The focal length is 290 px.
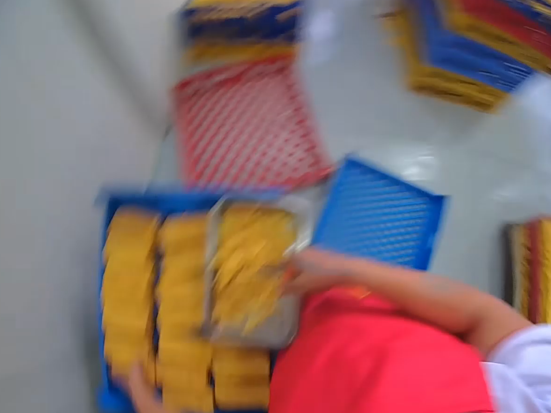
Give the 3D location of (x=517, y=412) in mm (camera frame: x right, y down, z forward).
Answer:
(164, 145, 106)

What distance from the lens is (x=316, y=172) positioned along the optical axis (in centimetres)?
130.2

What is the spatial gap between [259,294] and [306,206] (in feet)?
2.451

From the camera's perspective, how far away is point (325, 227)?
1285mm

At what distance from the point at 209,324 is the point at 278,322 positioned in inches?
6.07

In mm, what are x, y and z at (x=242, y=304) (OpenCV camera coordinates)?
(-76, 202, 581)

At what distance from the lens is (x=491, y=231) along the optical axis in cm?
138.8

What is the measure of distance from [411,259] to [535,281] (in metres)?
0.676

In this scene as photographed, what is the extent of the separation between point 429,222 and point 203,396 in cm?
121.2

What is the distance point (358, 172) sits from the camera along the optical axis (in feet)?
4.278

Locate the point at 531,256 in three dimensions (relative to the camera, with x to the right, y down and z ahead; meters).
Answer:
(1.221, 0.205, 0.957)

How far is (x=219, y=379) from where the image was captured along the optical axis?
0.558m

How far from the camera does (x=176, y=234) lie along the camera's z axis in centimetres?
63.3

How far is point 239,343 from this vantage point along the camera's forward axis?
22.32 inches

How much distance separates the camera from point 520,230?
1.046m

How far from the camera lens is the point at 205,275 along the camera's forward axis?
1.935 ft

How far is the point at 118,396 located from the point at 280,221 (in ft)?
2.034
